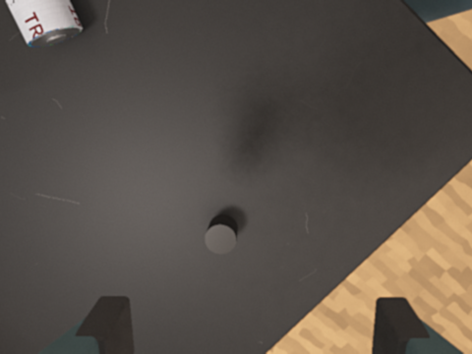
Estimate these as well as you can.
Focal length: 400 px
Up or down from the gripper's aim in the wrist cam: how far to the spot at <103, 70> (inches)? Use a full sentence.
In the eye-in-hand camera, the up/down gap between the gripper's aim and the spot at <103, 70> is 3.0in up.
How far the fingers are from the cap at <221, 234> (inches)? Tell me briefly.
The cap at <221, 234> lies roughly 3.6in from the fingertips.
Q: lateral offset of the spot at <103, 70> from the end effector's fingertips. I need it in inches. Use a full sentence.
With respect to the gripper tips, the lateral displacement of the spot at <103, 70> is 3.1in left.
